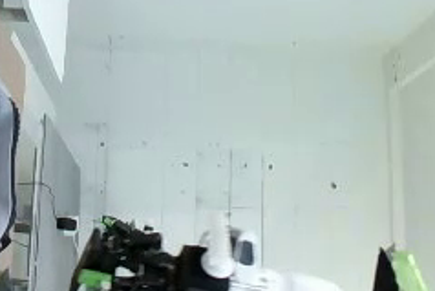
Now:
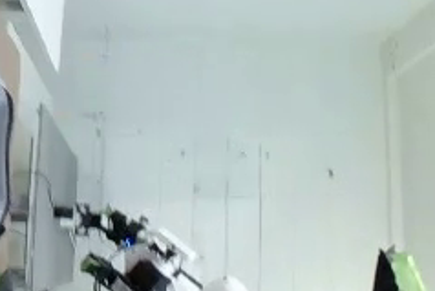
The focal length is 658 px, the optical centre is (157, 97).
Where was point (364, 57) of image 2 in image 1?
[367, 68]
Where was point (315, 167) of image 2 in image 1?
[317, 178]
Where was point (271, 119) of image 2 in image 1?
[274, 130]
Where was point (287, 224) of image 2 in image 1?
[290, 235]
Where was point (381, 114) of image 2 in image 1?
[383, 125]
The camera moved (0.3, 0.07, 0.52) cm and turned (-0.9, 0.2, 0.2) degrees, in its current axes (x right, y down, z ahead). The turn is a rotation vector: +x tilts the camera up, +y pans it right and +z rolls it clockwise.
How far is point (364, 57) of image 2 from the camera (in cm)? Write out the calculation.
Same point in image 1: (367, 68)
Lens distortion: too large to triangulate
Depth ≈ 395.2 cm
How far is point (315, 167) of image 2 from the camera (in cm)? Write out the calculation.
Same point in image 1: (317, 178)
Lens distortion: small
With the camera's turn undone = (317, 178) rotated by (0.9, -0.2, -0.2) degrees = (315, 167)
Parallax in x = 315 - 315 = 0 px, too small to triangulate
Depth ≈ 373.7 cm
